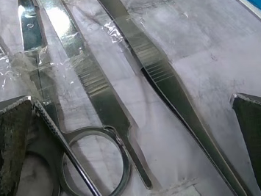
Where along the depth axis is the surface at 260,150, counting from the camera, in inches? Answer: roughly 3.4 inches
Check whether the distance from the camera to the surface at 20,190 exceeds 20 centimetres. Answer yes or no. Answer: no
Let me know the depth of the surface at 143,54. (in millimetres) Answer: roughly 114 millimetres
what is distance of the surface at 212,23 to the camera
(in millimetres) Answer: roughly 130 millimetres
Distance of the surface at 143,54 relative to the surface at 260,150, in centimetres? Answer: roughly 5.4 centimetres
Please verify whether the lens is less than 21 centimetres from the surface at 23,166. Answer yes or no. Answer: yes
